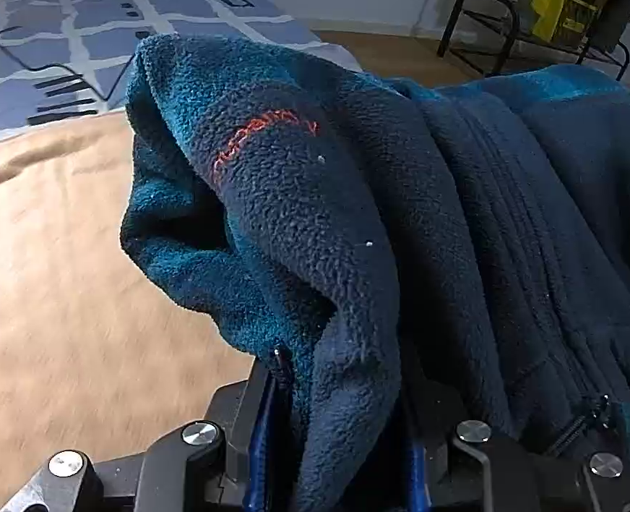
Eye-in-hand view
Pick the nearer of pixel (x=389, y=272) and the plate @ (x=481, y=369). Not in frame
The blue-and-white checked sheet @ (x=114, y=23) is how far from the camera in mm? 646
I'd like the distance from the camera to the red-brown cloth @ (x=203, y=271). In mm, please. Can't see any red-brown cloth
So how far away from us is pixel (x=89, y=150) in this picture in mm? 378
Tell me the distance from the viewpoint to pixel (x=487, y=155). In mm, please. 146
